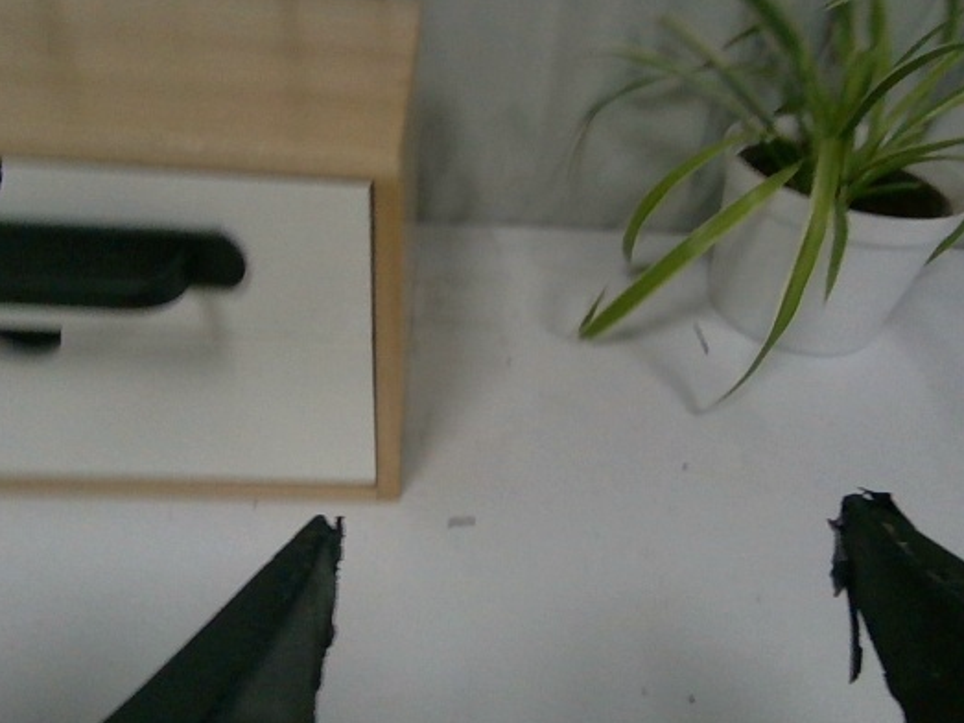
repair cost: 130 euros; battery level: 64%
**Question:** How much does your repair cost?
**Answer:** The repair costs 130 euros.

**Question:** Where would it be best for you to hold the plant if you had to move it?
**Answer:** By the sides of its pot

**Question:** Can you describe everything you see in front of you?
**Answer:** A wooden cabinet with a white front and a dark handle stands on the left of a white surface. On the right is a green, long-leaved plant in a white pot, and the dark tips of my gripper show at the bottom.

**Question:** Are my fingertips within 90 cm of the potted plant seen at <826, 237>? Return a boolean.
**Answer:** True

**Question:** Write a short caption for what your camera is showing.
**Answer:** Gripper facing a cabinet and a houseplant

